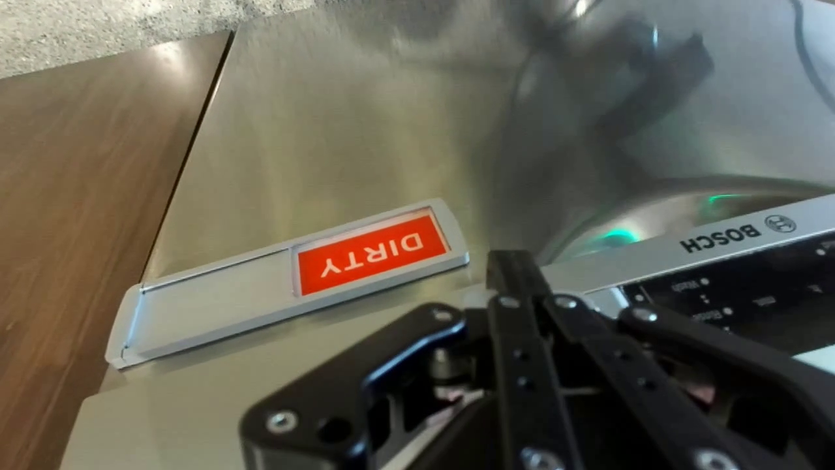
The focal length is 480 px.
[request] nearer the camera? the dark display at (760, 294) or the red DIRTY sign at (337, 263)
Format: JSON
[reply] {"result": "dark display"}
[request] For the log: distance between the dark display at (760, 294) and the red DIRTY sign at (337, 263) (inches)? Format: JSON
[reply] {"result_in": 7}
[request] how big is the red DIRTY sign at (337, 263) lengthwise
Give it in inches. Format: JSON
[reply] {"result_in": 3}
